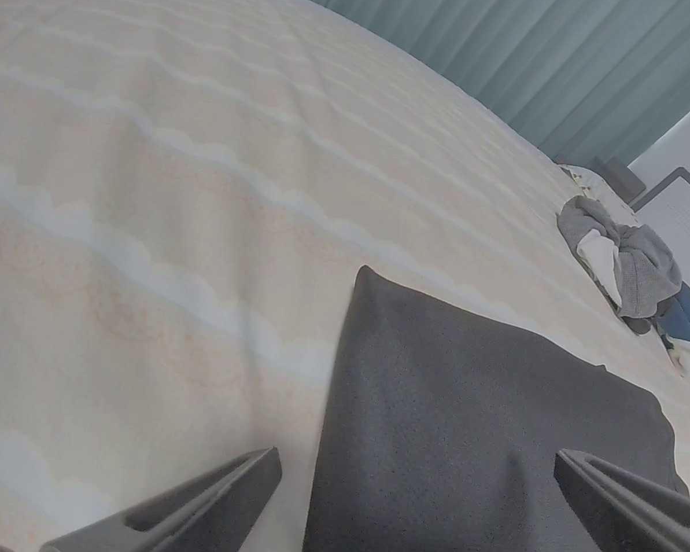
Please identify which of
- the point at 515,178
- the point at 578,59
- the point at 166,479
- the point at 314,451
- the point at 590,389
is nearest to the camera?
the point at 166,479

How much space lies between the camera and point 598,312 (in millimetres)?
270

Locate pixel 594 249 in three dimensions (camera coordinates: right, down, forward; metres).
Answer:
(0.343, -0.048, 0.329)

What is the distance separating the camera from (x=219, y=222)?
13.1cm

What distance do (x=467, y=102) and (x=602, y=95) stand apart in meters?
1.00

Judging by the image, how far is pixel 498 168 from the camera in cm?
41.9

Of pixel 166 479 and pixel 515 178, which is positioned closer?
pixel 166 479

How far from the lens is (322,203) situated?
0.553 ft

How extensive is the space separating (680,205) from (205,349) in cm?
166.4

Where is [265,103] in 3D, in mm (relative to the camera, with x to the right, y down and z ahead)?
(-63, -129, 216)

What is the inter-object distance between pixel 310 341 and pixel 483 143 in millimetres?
512

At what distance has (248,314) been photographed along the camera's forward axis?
110 millimetres

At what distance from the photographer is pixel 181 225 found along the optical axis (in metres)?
0.12

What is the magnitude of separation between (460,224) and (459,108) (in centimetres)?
53.1

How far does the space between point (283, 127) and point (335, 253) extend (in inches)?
4.53

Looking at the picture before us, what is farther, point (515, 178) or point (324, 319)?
point (515, 178)

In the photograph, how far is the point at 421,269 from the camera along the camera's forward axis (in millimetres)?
169

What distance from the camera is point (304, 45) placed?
0.37m

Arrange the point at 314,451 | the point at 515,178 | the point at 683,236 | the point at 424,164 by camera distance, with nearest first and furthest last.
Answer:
1. the point at 314,451
2. the point at 424,164
3. the point at 515,178
4. the point at 683,236

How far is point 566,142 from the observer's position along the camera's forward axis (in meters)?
1.26

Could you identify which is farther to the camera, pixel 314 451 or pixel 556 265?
pixel 556 265

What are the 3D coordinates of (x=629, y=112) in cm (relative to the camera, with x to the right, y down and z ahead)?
(137.5, -91.2, 101.0)

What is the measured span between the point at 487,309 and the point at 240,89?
0.24 m
